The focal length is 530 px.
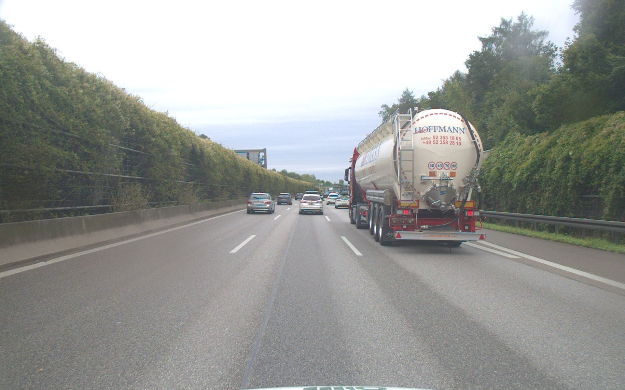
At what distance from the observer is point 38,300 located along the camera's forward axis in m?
7.34

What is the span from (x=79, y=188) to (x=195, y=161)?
16642mm

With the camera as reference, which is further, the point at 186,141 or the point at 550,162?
the point at 186,141

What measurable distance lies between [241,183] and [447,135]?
40.6 meters

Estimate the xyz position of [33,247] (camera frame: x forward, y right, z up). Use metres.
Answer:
(11.43, -6.18, -1.15)

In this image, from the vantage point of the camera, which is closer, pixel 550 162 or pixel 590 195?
pixel 590 195

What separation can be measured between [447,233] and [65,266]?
872cm

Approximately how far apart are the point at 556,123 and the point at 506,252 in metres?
13.5

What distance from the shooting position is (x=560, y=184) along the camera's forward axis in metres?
22.7

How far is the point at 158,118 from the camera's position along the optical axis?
2317 cm

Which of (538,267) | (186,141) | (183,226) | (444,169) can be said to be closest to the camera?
(538,267)

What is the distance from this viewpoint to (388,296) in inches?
309

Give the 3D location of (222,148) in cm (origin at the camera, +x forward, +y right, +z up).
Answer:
(4134, -745, 324)

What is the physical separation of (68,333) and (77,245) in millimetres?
8362

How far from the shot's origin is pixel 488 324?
20.6 ft

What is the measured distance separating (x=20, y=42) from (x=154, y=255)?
5.82m

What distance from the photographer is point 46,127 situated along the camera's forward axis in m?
13.1

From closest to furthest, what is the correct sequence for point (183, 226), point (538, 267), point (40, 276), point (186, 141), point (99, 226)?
1. point (40, 276)
2. point (538, 267)
3. point (99, 226)
4. point (183, 226)
5. point (186, 141)

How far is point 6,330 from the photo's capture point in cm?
570

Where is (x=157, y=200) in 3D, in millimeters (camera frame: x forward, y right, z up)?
(23437, -7141, -344)

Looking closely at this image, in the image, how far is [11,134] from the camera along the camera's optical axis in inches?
448

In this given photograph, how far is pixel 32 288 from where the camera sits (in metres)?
8.22

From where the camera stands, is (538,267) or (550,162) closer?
(538,267)
